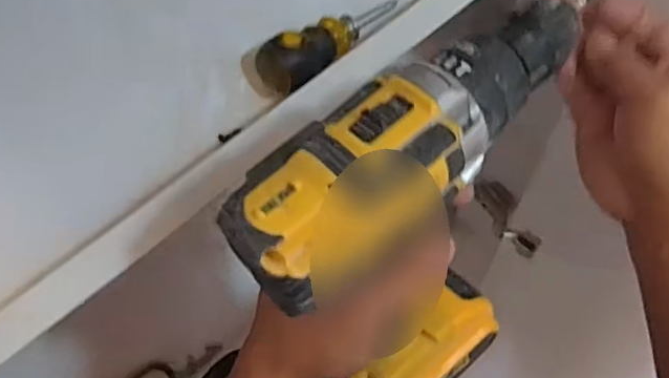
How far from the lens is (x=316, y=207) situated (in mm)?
241

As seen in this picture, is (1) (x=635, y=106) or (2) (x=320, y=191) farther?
(1) (x=635, y=106)

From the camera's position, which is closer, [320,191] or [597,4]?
[320,191]

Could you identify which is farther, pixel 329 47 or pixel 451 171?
pixel 329 47

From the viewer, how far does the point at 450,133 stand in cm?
25.2

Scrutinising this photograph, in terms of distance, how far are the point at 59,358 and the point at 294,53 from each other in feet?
1.155

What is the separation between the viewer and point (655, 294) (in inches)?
14.00

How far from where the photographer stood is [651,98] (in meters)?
0.327

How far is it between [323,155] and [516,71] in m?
0.096

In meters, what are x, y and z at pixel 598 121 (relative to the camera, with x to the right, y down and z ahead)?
(0.159, -0.041, 0.370)

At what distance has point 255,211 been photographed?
24.2cm

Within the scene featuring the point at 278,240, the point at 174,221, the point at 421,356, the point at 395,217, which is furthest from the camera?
the point at 421,356

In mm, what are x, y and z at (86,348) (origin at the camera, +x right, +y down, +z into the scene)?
(-216, 139, 545)

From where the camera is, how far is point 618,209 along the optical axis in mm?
361

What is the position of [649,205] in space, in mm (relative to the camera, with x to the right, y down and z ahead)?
(175, 9, 337)

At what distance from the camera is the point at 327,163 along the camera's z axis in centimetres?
24.6

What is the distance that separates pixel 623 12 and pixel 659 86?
7.1cm

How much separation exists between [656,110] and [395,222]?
6.60 inches

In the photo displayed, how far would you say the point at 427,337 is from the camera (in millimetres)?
355

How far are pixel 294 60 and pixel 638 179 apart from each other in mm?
204

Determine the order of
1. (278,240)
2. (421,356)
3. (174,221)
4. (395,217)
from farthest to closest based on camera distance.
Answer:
(421,356) → (174,221) → (395,217) → (278,240)

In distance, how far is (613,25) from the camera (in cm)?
37.3

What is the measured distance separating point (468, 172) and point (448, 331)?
0.412 feet
